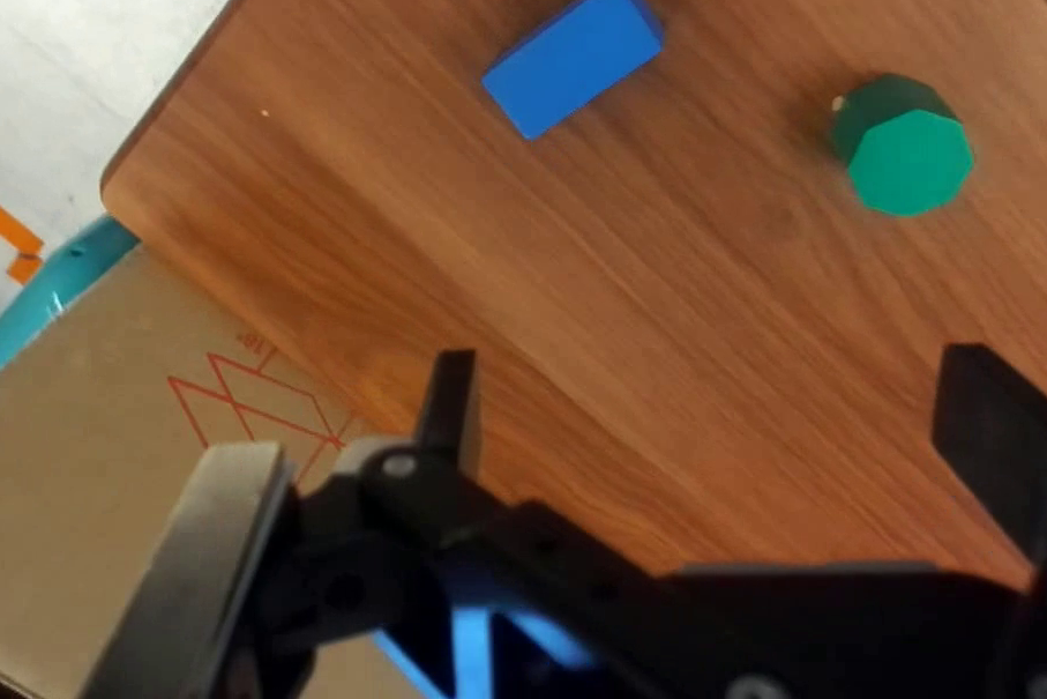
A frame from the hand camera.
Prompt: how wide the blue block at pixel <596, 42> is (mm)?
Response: About 30 mm

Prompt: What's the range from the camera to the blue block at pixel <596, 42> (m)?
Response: About 0.288 m

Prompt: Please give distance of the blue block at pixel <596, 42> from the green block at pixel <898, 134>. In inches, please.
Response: About 4.2 in

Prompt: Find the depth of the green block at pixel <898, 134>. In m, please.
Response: About 0.284 m

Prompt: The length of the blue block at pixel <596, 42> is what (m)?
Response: About 0.061 m

